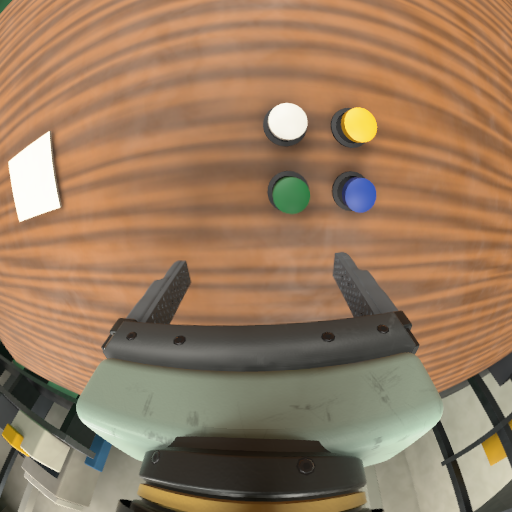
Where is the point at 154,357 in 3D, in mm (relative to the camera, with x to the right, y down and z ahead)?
(-33, 33, 62)

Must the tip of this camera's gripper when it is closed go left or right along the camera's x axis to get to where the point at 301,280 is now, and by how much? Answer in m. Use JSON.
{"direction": "right", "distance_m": 0.045}

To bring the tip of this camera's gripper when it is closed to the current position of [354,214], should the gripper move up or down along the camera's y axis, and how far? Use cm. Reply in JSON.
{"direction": "up", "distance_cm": 5.0}

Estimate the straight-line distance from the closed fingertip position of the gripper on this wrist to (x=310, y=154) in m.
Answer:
0.109

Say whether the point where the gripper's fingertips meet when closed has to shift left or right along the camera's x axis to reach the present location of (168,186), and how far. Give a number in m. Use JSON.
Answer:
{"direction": "left", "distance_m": 0.086}

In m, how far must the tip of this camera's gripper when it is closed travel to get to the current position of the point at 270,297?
0.086

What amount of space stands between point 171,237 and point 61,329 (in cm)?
35.1

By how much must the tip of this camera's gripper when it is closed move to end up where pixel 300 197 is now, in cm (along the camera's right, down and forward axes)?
(3.2, -5.5, 0.4)

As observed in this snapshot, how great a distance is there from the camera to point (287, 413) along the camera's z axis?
1.71 inches

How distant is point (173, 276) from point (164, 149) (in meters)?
0.122

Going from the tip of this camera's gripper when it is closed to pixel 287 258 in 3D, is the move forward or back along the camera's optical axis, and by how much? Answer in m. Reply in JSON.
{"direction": "forward", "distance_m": 0.056}

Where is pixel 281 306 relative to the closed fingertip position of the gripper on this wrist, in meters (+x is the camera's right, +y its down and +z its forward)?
(0.026, 0.048, 0.082)

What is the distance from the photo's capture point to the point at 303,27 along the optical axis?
4.75 inches

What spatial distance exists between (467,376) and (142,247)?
0.857 meters

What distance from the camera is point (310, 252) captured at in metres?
0.217

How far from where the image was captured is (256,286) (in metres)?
0.235

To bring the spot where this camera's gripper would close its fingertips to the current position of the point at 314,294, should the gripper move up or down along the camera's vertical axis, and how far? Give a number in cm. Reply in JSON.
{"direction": "down", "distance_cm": 3.4}

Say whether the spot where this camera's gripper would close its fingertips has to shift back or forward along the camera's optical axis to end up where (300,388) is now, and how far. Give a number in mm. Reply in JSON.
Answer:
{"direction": "back", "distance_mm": 114}

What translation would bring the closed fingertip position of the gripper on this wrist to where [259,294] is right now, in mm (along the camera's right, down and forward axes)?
(1, 33, 76)

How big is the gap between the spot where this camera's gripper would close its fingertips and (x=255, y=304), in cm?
9.4
